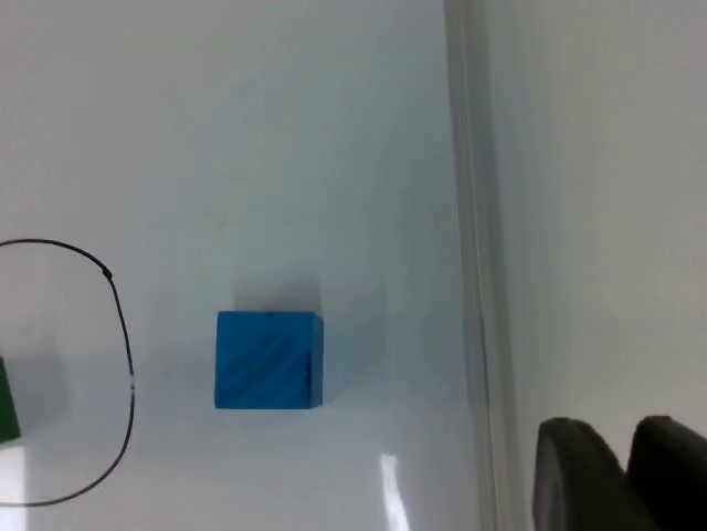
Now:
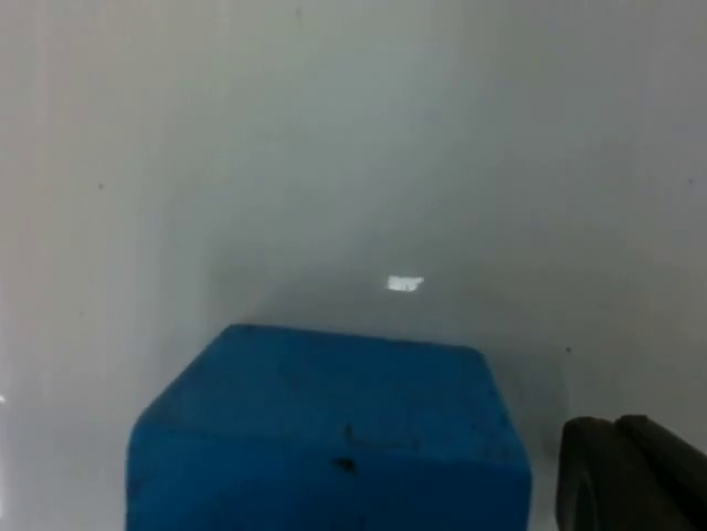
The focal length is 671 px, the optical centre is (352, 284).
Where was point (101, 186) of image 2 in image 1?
[198, 276]
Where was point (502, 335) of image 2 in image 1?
[336, 314]
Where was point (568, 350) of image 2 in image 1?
[359, 317]
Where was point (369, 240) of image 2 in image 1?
[289, 286]
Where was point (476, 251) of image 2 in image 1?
[325, 286]
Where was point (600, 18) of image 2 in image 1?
[355, 212]
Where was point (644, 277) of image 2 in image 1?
[381, 289]
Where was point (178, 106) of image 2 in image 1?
[224, 249]
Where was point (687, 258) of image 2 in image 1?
[393, 282]
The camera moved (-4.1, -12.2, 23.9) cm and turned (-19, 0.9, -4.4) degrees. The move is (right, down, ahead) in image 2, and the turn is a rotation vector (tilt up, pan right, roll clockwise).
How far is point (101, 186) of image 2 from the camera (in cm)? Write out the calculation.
Match in image 1: (198, 276)
Lens distortion: small
Corrected for the turn = (198, 276) rotated by (19, -0.9, 4.4) degrees = (186, 30)
Disparity in y = 30 - 186 = -156 px
Pixels from centre = 30 - 284 = -254 px
Depth = (focal length × move down - pixels from centre × move ahead) / disparity = (671 × (-12.2) - (-254) × 23.9) / (-156) = (-8186.2 - (-6070.6)) / (-156) = -2115.6 / (-156) = 13.6 cm
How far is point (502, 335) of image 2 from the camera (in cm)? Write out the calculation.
Match in image 1: (336, 314)
Lens distortion: small
Corrected for the turn = (336, 314) rotated by (19, -0.9, 4.4) degrees = (331, 84)
Disparity in y = 84 - 335 = -251 px
Pixels from centre = 84 - 284 = -200 px
Depth = (focal length × move down - pixels from centre × move ahead) / disparity = (671 × (-12.2) - (-200) × 23.9) / (-251) = (-8186.2 - (-4780)) / (-251) = -3406.2 / (-251) = 13.6 cm
